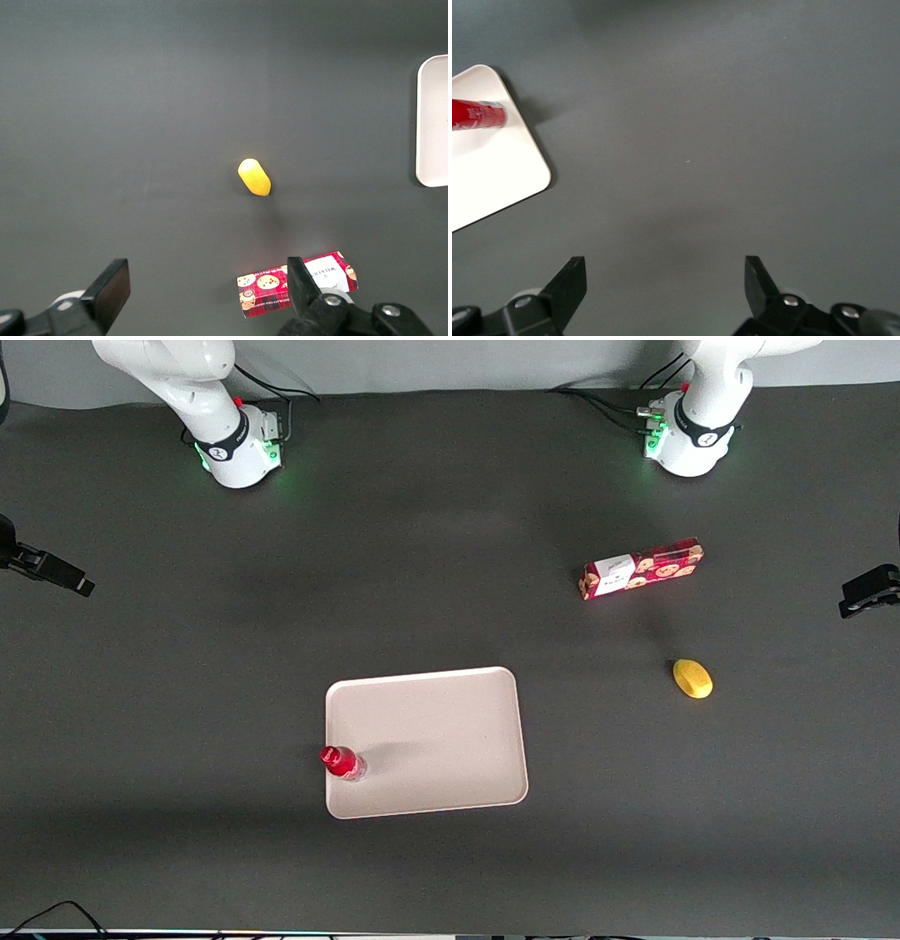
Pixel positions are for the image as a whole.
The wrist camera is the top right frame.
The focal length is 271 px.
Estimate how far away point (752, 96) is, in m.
0.503
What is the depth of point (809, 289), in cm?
57.0
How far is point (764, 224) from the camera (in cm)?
54.8
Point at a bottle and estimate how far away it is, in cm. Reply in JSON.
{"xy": [476, 115], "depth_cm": 46.2}
